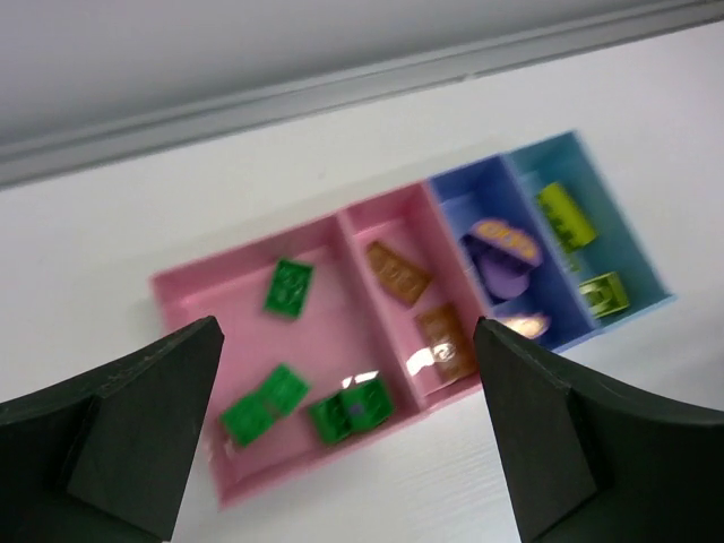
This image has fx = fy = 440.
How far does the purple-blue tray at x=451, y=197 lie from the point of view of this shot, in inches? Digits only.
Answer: 16.7
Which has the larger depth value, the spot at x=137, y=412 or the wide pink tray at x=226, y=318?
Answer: wide pink tray at x=226, y=318
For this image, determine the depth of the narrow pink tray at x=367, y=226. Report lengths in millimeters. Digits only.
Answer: 405
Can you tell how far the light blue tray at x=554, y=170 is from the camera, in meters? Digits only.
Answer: 0.424
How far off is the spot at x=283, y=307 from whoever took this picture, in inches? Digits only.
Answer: 14.9
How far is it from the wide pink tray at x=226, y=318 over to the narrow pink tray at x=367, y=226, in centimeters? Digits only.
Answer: 14.7
